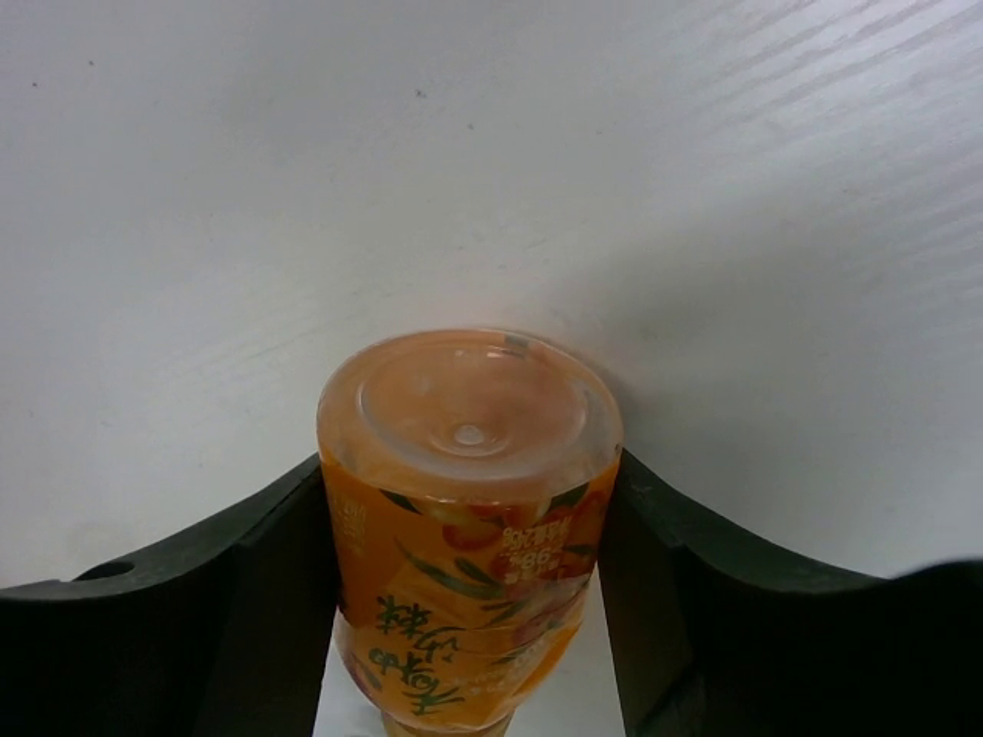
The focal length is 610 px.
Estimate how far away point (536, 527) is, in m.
0.102
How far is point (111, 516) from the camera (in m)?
0.287
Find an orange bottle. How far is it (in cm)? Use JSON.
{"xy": [469, 507], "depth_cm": 9.7}
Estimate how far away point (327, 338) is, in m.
0.187
